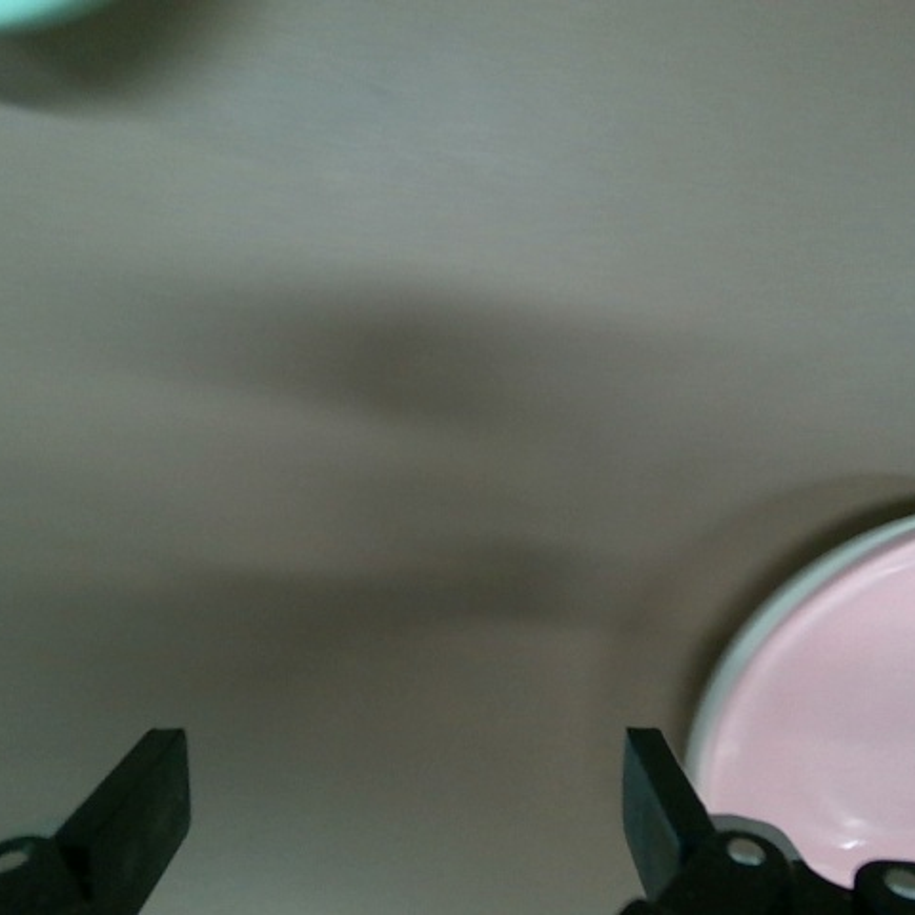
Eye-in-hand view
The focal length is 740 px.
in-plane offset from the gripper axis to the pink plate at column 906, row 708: right: 0.178 m and down: 0.037 m
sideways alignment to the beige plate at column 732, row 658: right: 0.107 m
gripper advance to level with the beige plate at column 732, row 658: 0.090 m
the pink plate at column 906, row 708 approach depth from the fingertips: 0.105 m
